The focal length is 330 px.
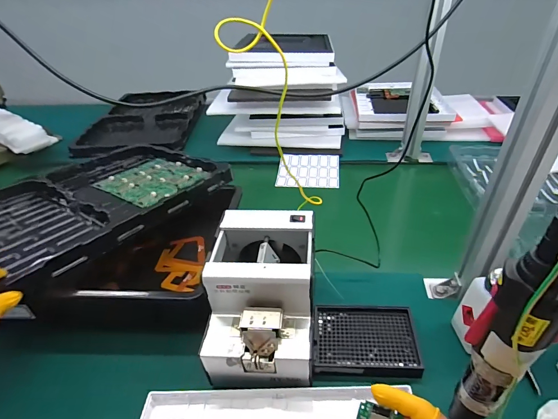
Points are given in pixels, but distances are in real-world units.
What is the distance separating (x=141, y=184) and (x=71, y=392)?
1.165 ft

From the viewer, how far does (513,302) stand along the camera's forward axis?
187mm

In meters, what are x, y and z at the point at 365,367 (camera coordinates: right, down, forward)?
(0.110, 0.198, 0.406)

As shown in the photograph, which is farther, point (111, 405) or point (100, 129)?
point (100, 129)

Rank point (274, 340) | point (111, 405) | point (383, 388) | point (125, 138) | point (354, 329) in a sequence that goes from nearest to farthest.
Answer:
point (383, 388)
point (274, 340)
point (354, 329)
point (111, 405)
point (125, 138)

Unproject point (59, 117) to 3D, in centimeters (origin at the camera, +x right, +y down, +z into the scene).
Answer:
(-66.8, -28.0, 106.6)

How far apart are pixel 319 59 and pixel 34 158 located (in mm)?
800

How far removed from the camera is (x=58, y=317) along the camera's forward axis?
50.3cm

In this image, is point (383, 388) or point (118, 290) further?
point (118, 290)

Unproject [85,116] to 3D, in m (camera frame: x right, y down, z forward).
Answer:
(-0.616, -0.297, 1.109)

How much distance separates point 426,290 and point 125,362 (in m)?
0.486

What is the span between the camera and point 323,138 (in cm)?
85.0

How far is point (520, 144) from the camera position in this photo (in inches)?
13.27

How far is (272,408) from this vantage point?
0.383m

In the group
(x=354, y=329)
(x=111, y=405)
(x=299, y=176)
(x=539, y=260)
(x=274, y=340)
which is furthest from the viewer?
(x=299, y=176)

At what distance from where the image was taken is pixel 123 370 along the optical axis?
52.9 cm

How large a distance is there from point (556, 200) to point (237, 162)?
28.53 inches

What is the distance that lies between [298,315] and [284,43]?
71.2 cm

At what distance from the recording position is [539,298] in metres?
0.171

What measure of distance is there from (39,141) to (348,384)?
3.109 ft

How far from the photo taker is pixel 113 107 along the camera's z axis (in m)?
1.149

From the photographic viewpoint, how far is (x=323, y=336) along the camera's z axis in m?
0.446

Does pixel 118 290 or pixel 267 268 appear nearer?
pixel 267 268
